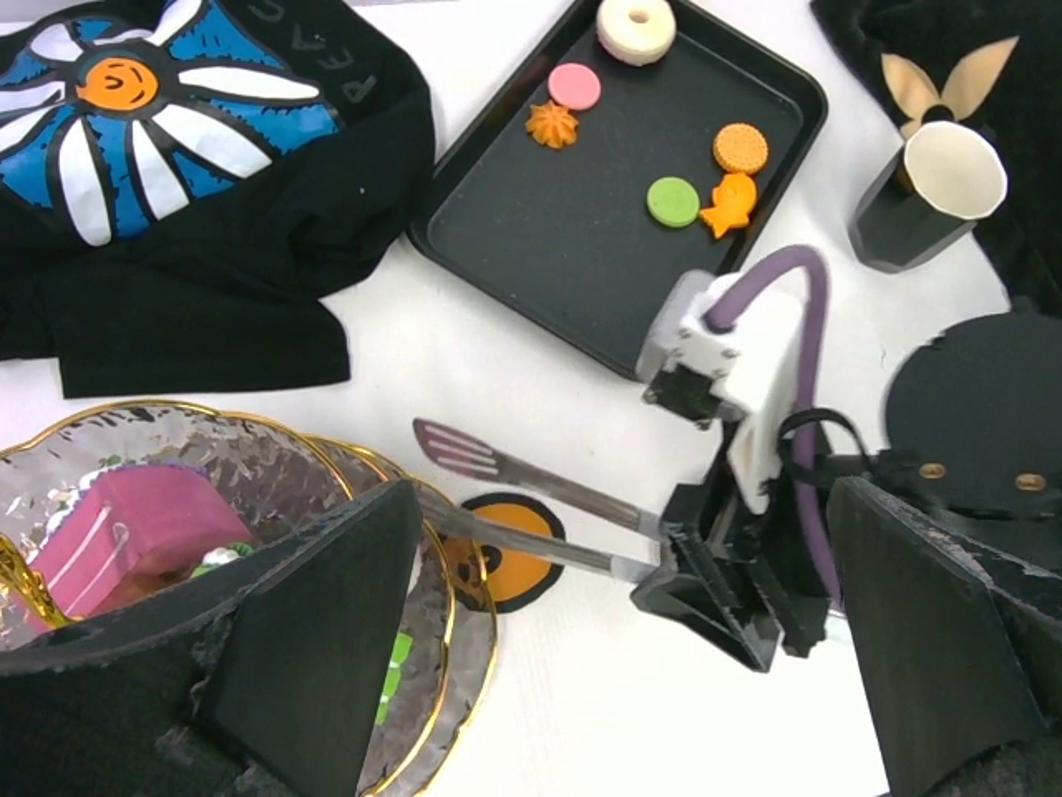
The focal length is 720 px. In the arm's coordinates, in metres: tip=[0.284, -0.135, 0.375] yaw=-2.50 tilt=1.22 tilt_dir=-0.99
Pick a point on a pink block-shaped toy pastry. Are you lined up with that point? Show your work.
Pink block-shaped toy pastry: at (138, 530)
Spot straight below the gripper: (536, 599)
Error right in the picture ~ -0.132 m
Error up in the picture ~ 0.002 m
Picture right, in the arm's axes = (cos(yaw), sin(yaw)) = (cos(-2.50), sin(-2.50)) = (-0.801, -0.598)
Picture up, in the arm's axes = (-sin(yaw), cos(yaw)) = (0.598, -0.801)
Move = error right * picture right + error up * picture up = -0.132 * (-0.801, -0.598) + 0.002 * (0.598, -0.801) = (0.107, 0.077) m
Goal = tip + move = (0.284, -0.135) + (0.107, 0.077) = (0.391, -0.058) m
Distance to move = sqrt(0.107**2 + 0.077**2) = 0.132 m
Lined up (within 0.02 m)? 0.132 >= 0.02, so no
